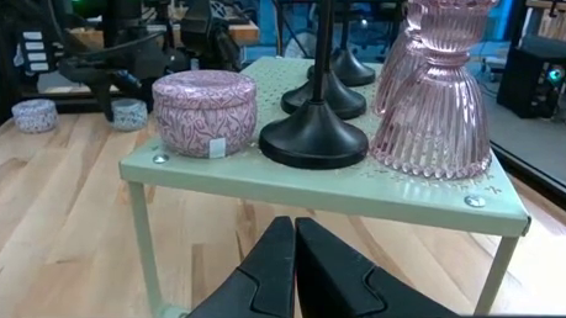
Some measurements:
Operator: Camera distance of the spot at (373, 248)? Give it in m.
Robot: about 0.383 m
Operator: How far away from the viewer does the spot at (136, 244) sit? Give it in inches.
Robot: about 14.8 in
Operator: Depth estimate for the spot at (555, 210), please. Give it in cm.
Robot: about 45.2 cm
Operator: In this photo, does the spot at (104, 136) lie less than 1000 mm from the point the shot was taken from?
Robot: yes
